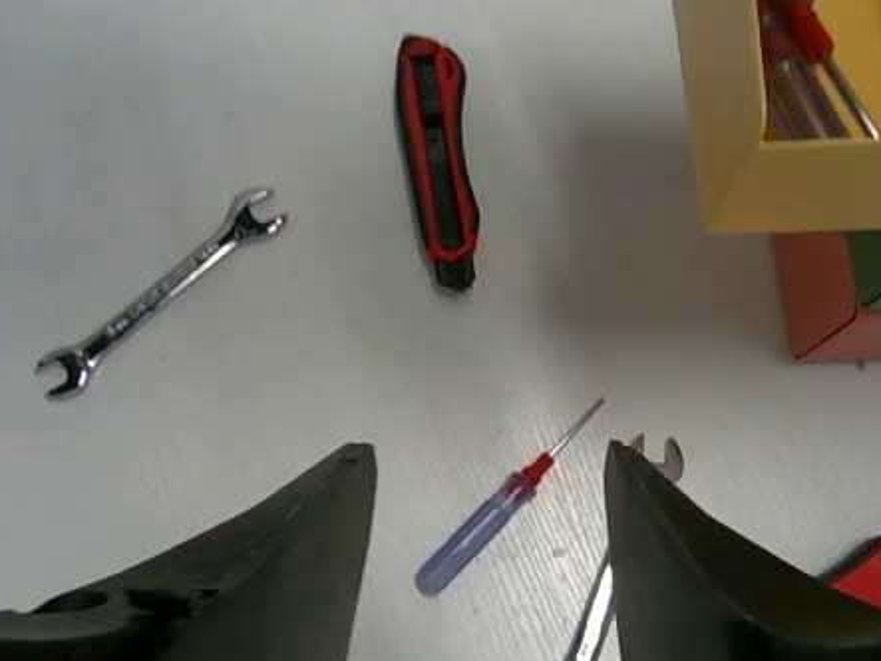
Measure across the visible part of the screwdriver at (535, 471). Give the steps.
True size ≈ 13.0 cm
Endpoints: (420, 590), (603, 402)
Apparent size = √((603 − 420)² + (590 − 402)²) = 262 px
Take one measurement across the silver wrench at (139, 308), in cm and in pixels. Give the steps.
True size ≈ 12.1 cm
Endpoints: (63, 371), (253, 217)
Apparent size = √((253 − 63)² + (371 − 217)²) = 245 px
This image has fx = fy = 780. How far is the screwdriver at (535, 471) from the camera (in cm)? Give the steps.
Depth = focal length × true size ÷ apparent size = 780 × 13.0 ÷ 262 = 38.7 cm
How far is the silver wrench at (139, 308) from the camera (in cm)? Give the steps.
Depth = focal length × true size ÷ apparent size = 780 × 12.1 ÷ 245 = 38.5 cm
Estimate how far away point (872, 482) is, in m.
0.405
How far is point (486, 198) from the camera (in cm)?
43.4
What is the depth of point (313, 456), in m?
0.381
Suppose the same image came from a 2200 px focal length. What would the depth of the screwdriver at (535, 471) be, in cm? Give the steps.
Depth = focal length × true size ÷ apparent size = 2200 × 13.0 ÷ 262 = 109.2 cm
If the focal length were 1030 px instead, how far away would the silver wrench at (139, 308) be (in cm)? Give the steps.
Depth = focal length × true size ÷ apparent size = 1030 × 12.1 ÷ 245 = 50.9 cm
